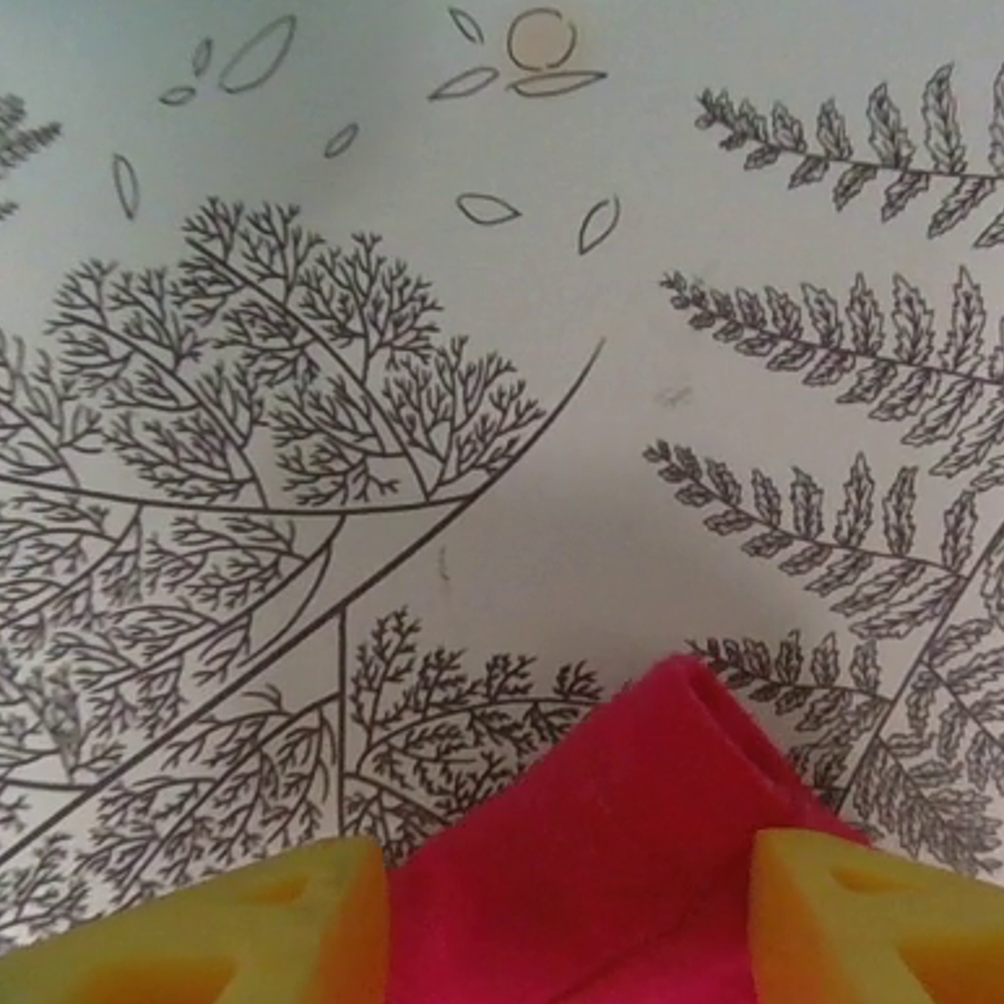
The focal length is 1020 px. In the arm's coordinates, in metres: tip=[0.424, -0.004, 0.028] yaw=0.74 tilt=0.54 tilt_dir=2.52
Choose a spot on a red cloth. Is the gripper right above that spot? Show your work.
Red cloth: at (568, 976)
Going straight down, the gripper lands at: (576, 863)
Gap right in the picture: about -0.001 m
Gap up in the picture: about -0.011 m
Picture right, in the arm's axes = (cos(yaw), sin(yaw)) = (cos(0.74), sin(0.74)) = (0.738, 0.674)
Picture up, in the arm's axes = (-sin(yaw), cos(yaw)) = (-0.674, 0.738)
Move = gap right * picture right + gap up * picture up = -0.001 * (0.738, 0.674) + (-0.011) * (-0.674, 0.738) = (0.007, -0.009) m
New position = tip + move = (0.424, -0.004) + (0.007, -0.009) = (0.431, -0.013) m
Distance to move = sqrt(0.007^2 + (-0.009)^2) = 0.011 m
Lined up (within 0.02 m)? 0.011 < 0.02, so yes
